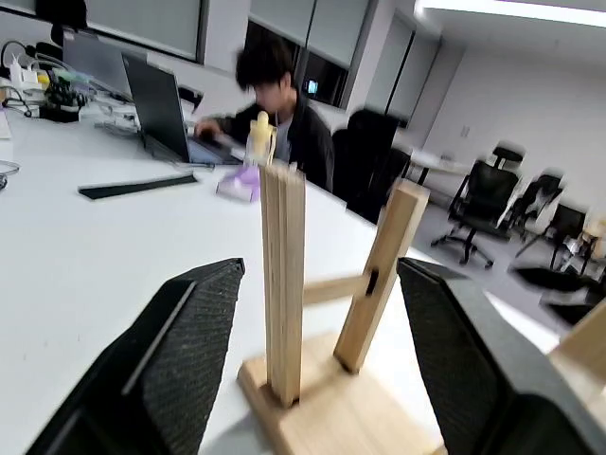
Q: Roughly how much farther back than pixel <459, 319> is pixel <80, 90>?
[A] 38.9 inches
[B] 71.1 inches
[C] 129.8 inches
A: A
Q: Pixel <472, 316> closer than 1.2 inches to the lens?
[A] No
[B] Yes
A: A
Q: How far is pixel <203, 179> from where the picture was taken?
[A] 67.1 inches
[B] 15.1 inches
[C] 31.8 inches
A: C
